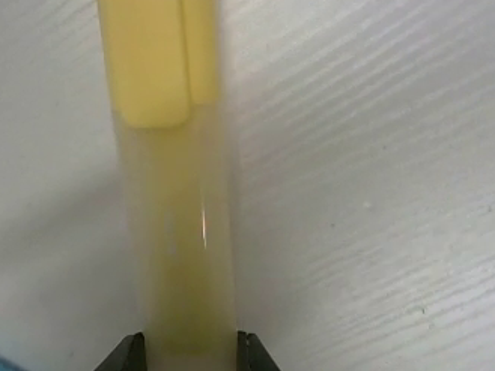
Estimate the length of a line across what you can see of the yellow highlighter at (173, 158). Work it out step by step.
Physical size ≈ 2.3 cm
Opposite edges: (122, 165), (225, 152)
Apparent size = √((225 - 122)² + (165 - 152)²) = 104 px
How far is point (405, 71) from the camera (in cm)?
13.8
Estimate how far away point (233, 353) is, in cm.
15.0
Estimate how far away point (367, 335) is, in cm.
16.2
